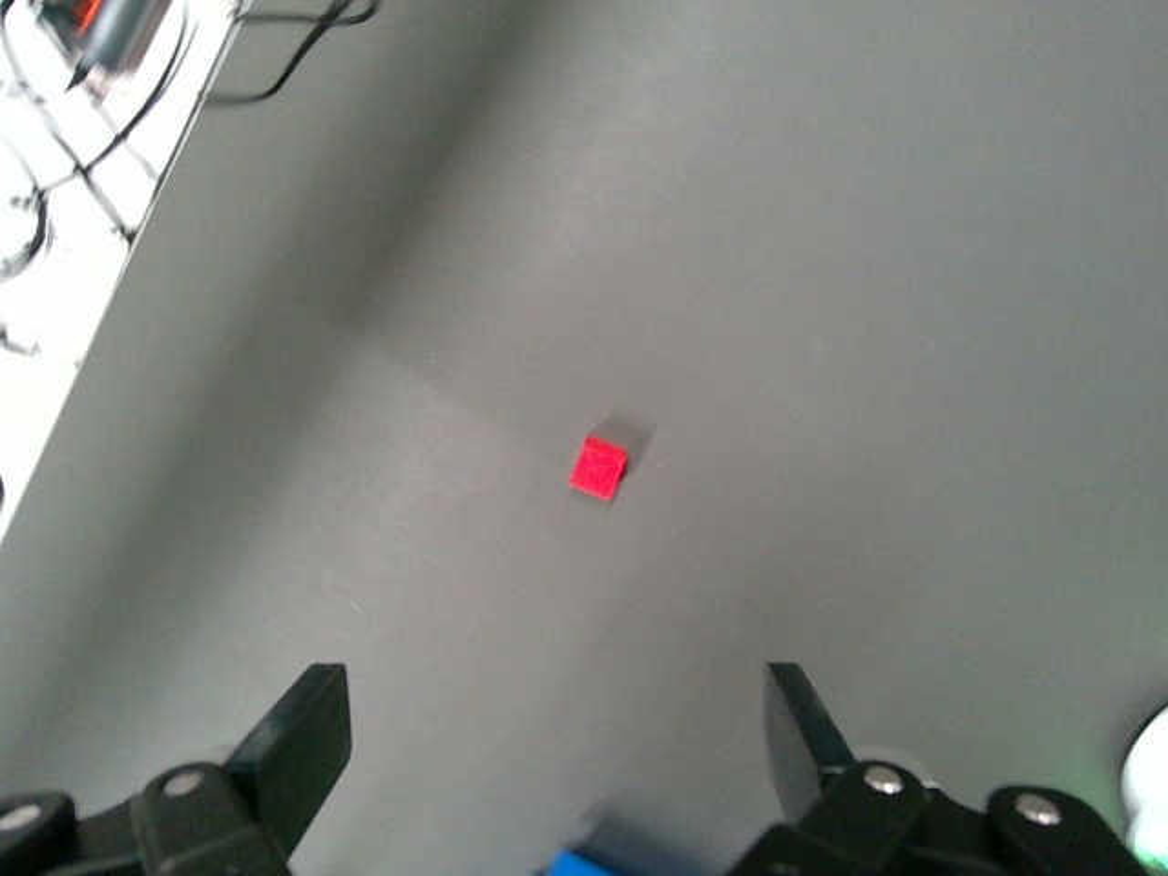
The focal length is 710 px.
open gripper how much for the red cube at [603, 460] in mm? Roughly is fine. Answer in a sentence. To grasp the red cube at [603, 460], the gripper must open about 36 mm.
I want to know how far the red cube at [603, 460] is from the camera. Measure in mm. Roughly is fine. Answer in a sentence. Along the camera's viewing axis, the red cube at [603, 460] is 553 mm out.
